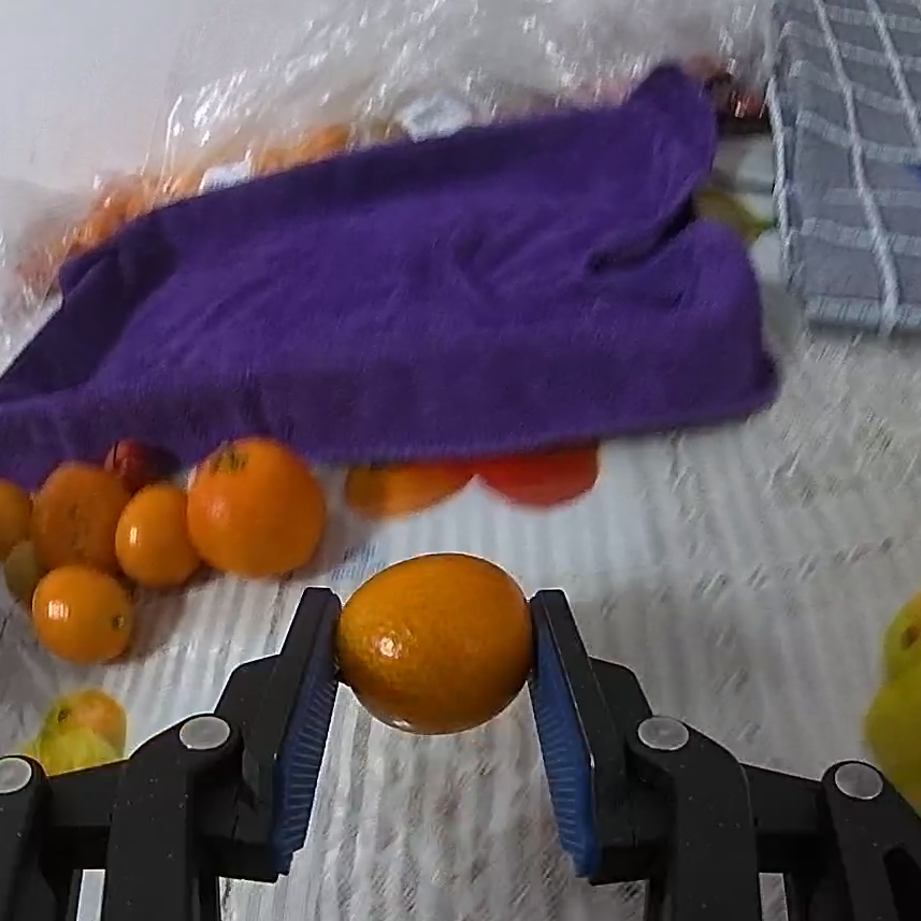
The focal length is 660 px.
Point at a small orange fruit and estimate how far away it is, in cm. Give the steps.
Pixel: (256, 502)
Edges: (256, 439), (256, 577)
Size in the image = 577 − 439 = 138 px
Physical size ≈ 4.1 cm
Depth = focal length × physical size ÷ size in the image = 660 × 4.1 ÷ 138 = 19.6 cm
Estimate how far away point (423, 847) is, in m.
0.13
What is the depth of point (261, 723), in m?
0.08
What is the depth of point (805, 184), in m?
0.24
